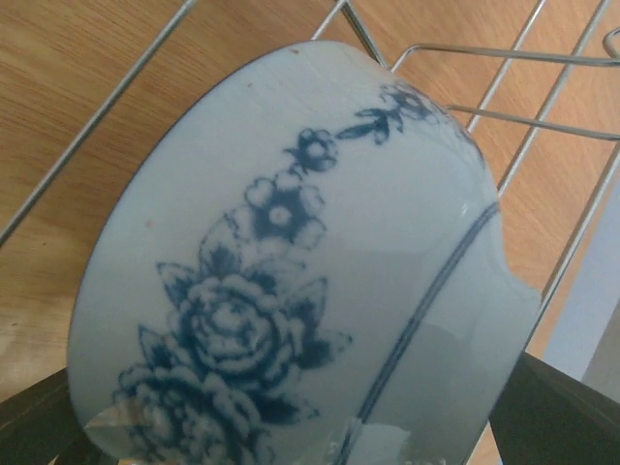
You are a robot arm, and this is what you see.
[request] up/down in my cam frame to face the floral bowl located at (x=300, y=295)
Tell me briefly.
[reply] In the picture, up.
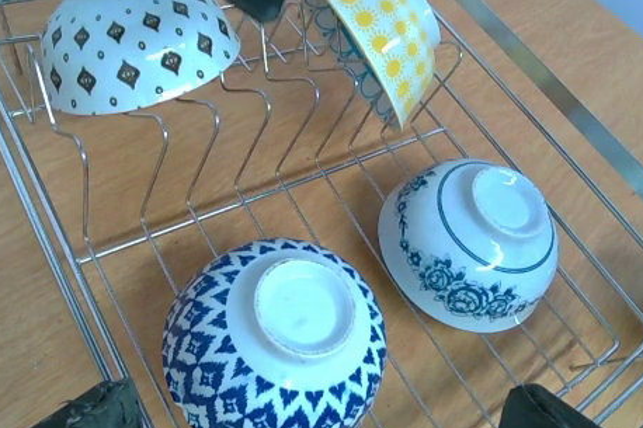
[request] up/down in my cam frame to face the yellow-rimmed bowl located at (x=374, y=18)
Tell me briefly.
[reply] In the picture, up.
